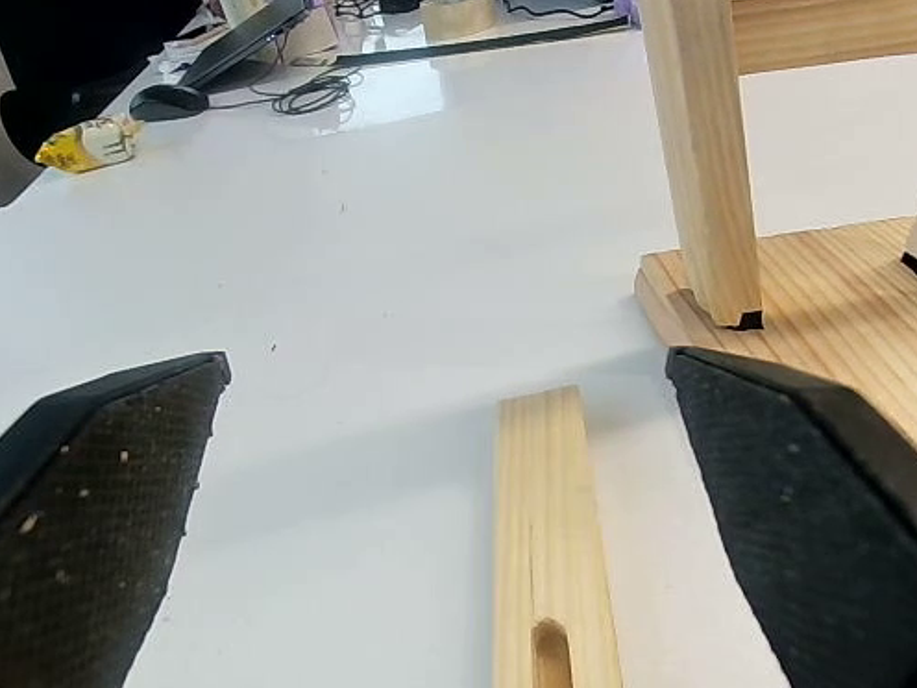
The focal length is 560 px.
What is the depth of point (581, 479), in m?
0.189
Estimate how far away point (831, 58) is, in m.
0.197
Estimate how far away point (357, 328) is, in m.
0.312
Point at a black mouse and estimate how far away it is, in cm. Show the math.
Pixel: (161, 102)
Edges: (132, 103), (207, 103)
Span in pixels = 207 - 132 = 75 px
Real span ≈ 9.9 cm
Distance = focal length × real span / span in pixels = 560 × 9.9 / 75 = 73.9 cm
